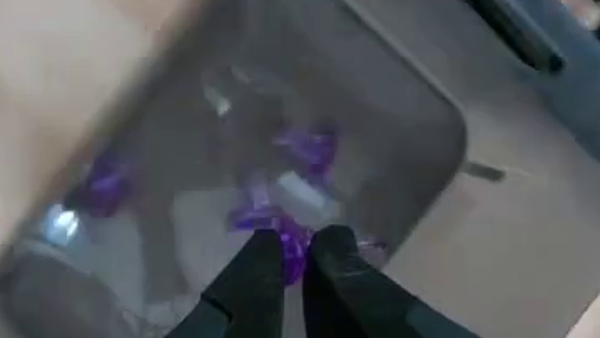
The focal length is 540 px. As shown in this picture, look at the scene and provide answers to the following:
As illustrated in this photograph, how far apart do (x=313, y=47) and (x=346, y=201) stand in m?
0.062

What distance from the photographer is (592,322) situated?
26.8 centimetres

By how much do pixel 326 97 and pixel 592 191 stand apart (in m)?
0.131

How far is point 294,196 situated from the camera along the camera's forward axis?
21.3cm

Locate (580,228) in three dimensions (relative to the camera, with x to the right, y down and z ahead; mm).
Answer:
(124, 26, 252)

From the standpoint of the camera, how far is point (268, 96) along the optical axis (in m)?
0.204

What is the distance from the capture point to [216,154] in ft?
0.663

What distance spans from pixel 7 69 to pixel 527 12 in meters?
0.164

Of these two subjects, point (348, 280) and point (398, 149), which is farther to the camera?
point (398, 149)

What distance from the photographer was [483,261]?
239 millimetres

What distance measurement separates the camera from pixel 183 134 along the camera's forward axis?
0.198 m

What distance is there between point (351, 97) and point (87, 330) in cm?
13.5

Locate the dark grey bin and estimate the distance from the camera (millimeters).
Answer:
[589,121], 190 millimeters

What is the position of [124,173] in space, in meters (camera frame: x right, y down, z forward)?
(-0.065, 0.002, 0.194)

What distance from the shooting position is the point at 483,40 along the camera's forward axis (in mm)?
224

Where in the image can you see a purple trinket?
[288, 241]

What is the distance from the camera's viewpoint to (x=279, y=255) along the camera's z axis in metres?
0.092

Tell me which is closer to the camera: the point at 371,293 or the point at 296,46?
the point at 371,293

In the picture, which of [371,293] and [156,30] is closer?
[371,293]
